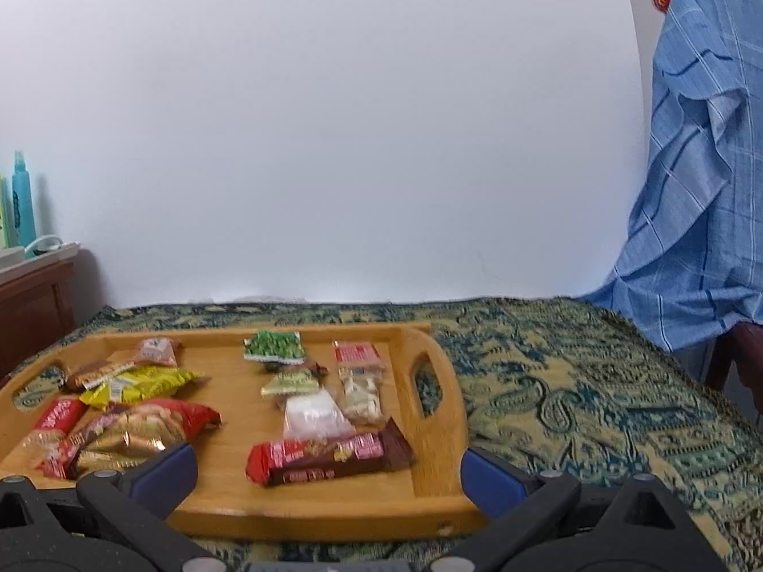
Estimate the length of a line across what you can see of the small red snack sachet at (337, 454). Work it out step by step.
True span: about 9.5 cm
Edges: (245, 472), (407, 441)
Span in pixels = sqrt((407 - 245)^2 + (472 - 441)^2) = 165 px
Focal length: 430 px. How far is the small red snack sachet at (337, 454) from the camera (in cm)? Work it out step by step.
Depth = focal length * true span / span in pixels = 430 * 9.5 / 165 = 24.8 cm
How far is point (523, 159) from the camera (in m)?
0.588
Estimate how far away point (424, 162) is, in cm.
60.3
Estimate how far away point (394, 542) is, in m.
0.198
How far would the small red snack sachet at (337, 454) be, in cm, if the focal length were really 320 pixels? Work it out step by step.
Depth = focal length * true span / span in pixels = 320 * 9.5 / 165 = 18.4 cm
